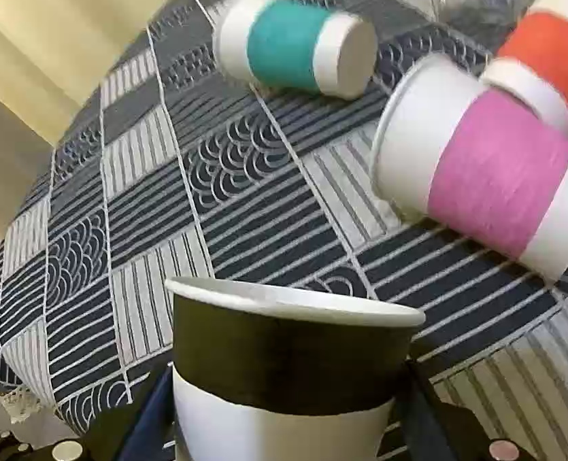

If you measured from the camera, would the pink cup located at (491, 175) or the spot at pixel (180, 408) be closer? The spot at pixel (180, 408).
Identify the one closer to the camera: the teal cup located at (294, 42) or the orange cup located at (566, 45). The orange cup.
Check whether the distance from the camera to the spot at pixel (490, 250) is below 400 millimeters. Yes.
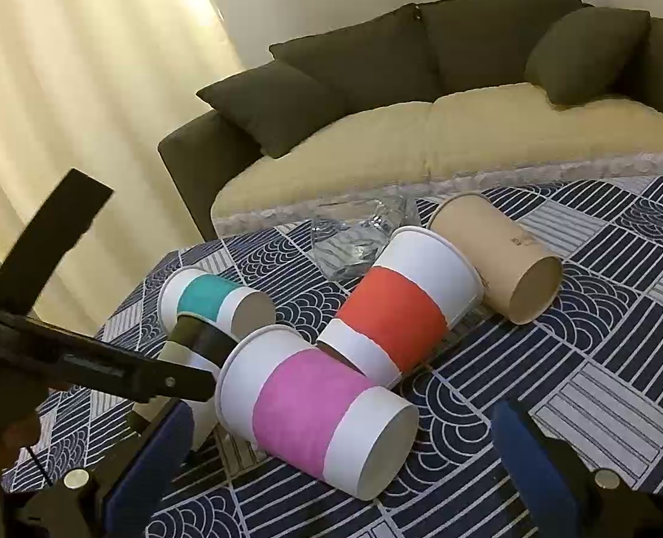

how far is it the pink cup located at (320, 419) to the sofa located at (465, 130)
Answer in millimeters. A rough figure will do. 721 millimeters.
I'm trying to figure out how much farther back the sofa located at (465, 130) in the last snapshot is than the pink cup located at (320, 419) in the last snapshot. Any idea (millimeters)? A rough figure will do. 554 millimeters.
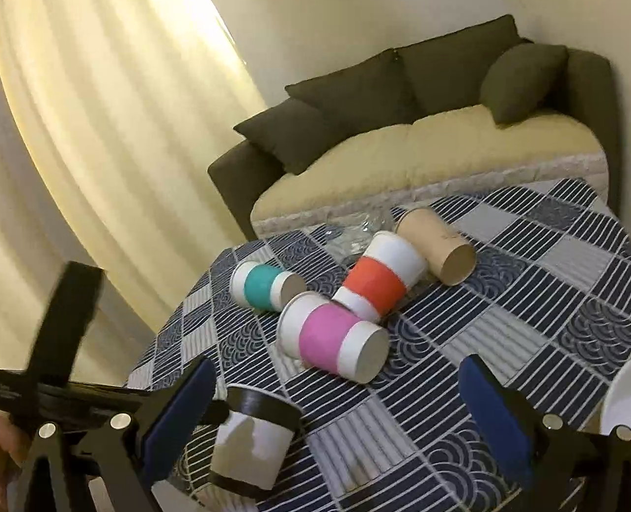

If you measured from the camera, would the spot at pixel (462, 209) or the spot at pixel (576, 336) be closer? The spot at pixel (576, 336).
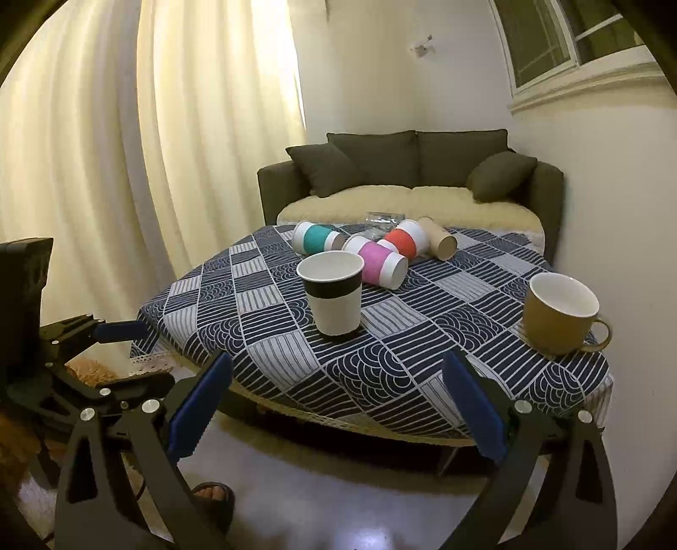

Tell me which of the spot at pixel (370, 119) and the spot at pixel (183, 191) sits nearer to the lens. The spot at pixel (183, 191).
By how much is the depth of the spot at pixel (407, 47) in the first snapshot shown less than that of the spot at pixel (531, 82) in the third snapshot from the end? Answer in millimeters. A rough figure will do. 551 millimeters.
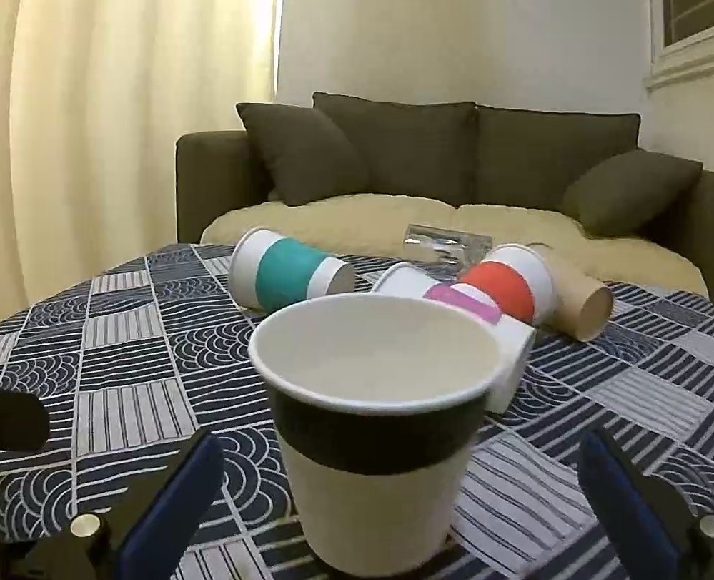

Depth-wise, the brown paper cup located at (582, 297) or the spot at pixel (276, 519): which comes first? The spot at pixel (276, 519).
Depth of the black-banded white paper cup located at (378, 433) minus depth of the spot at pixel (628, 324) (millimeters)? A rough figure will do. -274 millimeters.
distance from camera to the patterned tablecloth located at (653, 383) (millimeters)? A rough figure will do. 263 millimeters.
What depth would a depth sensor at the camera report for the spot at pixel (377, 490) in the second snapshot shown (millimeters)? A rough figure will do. 159 millimeters.
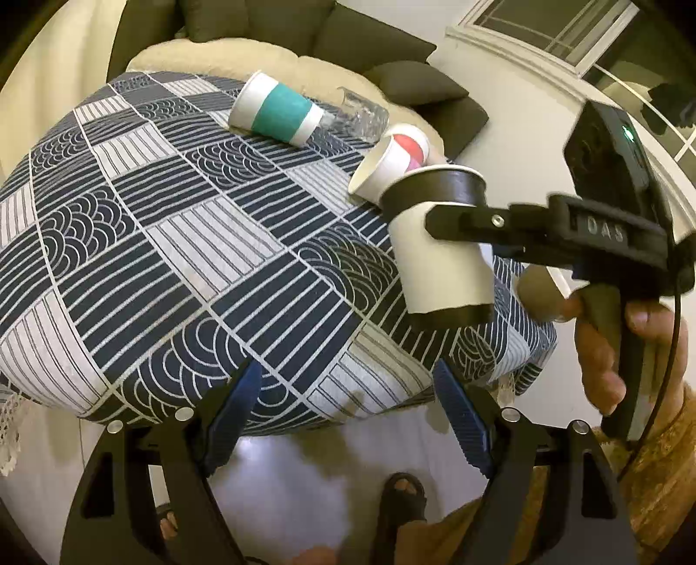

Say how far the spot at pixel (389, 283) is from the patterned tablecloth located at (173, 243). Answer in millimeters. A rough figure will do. 170 millimeters.
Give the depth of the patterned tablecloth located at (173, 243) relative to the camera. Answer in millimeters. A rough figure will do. 147 millimeters.
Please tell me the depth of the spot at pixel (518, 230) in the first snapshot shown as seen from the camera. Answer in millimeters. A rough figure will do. 140 millimeters.
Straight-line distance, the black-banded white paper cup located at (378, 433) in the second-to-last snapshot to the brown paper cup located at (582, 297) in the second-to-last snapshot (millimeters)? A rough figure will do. 276 millimeters.
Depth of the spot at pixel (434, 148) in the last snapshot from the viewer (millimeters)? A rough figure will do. 359 millimeters.
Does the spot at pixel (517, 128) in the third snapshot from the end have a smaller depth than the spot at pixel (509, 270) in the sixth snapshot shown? No.
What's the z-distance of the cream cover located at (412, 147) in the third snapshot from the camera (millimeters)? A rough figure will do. 864 millimeters.
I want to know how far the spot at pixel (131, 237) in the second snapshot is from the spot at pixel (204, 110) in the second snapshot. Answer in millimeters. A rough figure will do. 617 millimeters.
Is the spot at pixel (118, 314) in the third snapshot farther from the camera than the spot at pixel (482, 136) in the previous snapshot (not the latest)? No.
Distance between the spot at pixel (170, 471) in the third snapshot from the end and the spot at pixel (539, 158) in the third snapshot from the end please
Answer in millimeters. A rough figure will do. 1407 millimeters.
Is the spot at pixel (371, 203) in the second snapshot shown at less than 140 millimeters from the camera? No.
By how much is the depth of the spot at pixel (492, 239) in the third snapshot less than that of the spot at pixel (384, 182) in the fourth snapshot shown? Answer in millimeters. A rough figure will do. 1032 millimeters.
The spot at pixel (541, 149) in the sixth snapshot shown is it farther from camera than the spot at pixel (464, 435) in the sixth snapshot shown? Yes.
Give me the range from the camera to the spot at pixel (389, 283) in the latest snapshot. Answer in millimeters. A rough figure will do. 225 millimeters.
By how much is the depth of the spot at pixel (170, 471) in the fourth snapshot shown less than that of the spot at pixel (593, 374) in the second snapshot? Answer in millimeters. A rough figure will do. 127 millimeters.
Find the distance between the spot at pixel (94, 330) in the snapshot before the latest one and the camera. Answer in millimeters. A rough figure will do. 342 millimeters.
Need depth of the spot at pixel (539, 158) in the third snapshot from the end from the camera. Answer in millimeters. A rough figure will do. 828 millimeters.
